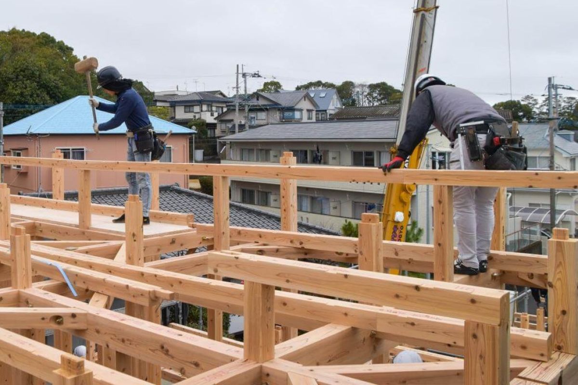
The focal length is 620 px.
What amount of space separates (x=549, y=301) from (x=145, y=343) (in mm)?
2471

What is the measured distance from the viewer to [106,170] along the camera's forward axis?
6492 millimetres

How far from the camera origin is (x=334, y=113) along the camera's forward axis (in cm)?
5712

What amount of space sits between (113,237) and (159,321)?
85.1 inches

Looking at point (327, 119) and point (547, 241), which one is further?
point (327, 119)

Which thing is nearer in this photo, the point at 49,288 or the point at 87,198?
the point at 49,288

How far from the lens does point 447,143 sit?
98.5ft

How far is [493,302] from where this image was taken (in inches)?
87.8

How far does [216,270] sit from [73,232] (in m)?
4.74

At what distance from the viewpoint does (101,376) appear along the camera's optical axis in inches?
107

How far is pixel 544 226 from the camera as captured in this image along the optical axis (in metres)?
28.8

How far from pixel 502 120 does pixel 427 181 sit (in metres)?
1.04

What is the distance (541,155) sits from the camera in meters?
31.8

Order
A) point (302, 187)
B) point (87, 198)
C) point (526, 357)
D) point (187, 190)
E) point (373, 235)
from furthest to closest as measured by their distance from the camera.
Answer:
point (302, 187)
point (187, 190)
point (87, 198)
point (373, 235)
point (526, 357)

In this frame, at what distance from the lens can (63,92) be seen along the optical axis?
42062 mm

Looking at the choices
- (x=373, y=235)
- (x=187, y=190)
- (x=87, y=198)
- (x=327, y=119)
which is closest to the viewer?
(x=373, y=235)

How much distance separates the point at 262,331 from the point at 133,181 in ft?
16.1

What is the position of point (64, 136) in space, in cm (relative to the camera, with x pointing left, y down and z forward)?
(1012, -253, 2778)

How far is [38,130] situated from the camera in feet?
89.4

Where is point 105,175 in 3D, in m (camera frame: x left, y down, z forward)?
(8.26, -0.75, 27.67)

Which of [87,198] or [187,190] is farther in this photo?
[187,190]

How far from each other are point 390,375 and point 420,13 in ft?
20.7

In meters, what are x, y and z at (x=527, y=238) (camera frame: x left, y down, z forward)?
(-10.53, 2.03, 27.16)
